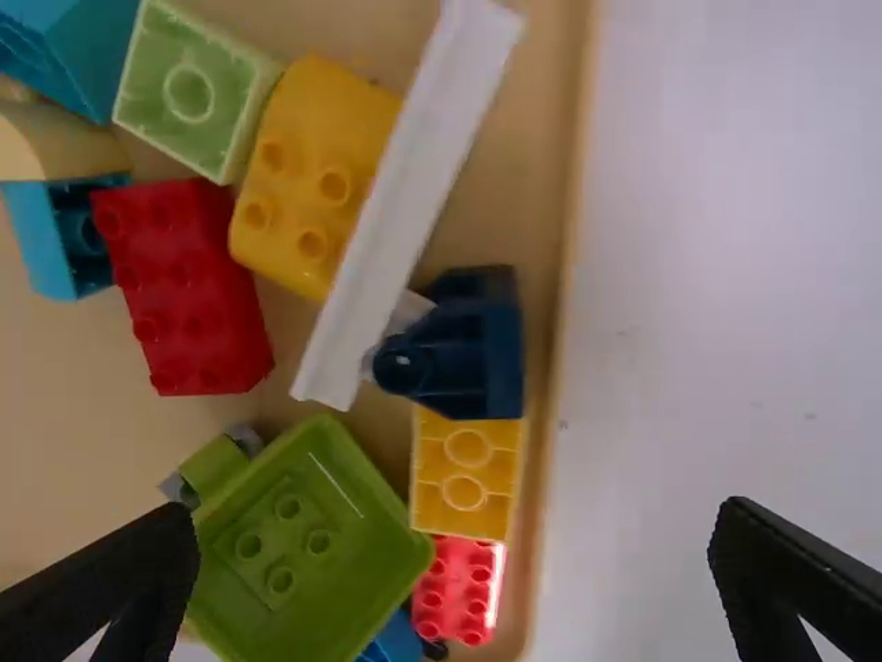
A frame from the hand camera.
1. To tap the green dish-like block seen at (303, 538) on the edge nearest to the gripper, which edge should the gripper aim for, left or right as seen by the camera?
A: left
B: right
B
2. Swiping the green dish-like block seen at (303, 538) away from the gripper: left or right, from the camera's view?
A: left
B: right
A
